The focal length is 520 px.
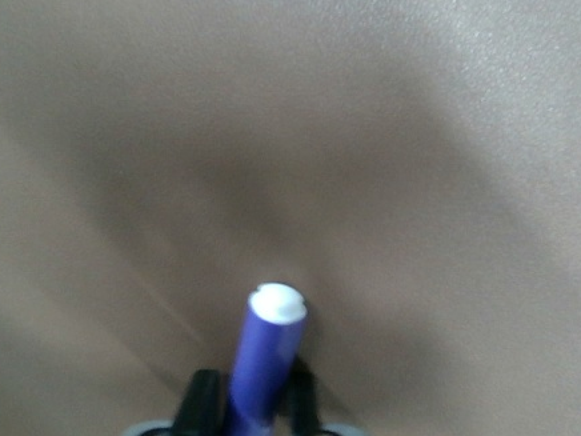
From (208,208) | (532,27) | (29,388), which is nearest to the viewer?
(532,27)

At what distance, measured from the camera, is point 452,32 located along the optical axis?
0.121 meters

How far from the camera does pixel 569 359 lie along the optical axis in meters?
0.143

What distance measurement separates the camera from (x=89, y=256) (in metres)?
0.149

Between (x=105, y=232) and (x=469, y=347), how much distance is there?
0.353ft

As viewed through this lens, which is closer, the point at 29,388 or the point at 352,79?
the point at 352,79

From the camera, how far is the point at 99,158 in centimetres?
14.0

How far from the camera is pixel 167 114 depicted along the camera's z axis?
0.134 meters

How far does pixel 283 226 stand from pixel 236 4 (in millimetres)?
57

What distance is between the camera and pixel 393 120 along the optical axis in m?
0.128

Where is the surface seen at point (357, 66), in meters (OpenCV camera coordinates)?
(0.016, -0.037, 0.125)

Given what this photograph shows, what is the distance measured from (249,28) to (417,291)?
0.268 feet

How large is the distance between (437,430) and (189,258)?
3.52 inches

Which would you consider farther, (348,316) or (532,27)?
(348,316)

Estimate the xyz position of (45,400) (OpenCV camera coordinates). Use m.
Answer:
(-0.080, 0.060, 0.167)

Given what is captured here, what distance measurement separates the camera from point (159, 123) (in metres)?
0.135

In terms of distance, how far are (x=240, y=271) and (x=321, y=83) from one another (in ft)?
0.184

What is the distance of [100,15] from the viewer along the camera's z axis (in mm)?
128

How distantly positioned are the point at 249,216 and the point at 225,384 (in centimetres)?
5.4

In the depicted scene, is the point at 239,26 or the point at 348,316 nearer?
the point at 239,26

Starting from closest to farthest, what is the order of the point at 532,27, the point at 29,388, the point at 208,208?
the point at 532,27 < the point at 208,208 < the point at 29,388

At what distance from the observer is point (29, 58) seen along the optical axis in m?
0.133

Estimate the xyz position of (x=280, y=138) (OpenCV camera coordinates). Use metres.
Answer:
(-0.003, -0.021, 0.133)
